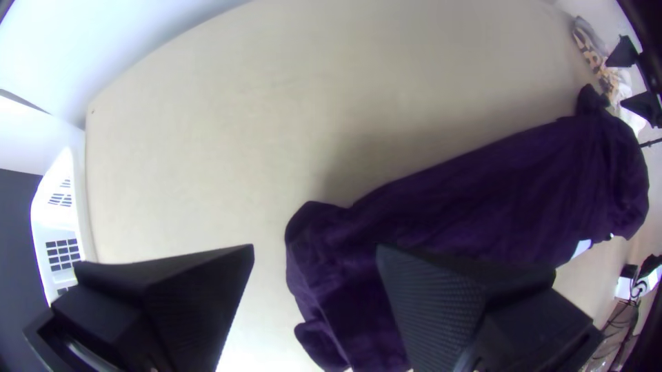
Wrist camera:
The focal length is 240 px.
Input: Along the viewing direction, how far away is the point at (238, 10)? Answer in centimetres. Just the number.
Output: 22
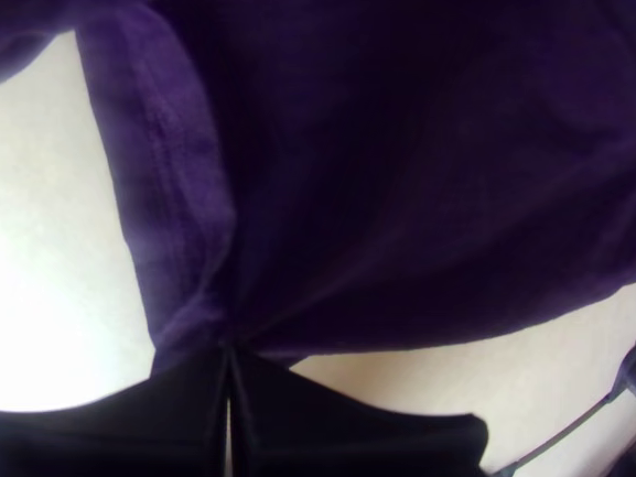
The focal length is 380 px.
Input: Along the viewing direction, how far away is the point at (10, 278)? Answer in centimetres. Just the number.
Output: 11
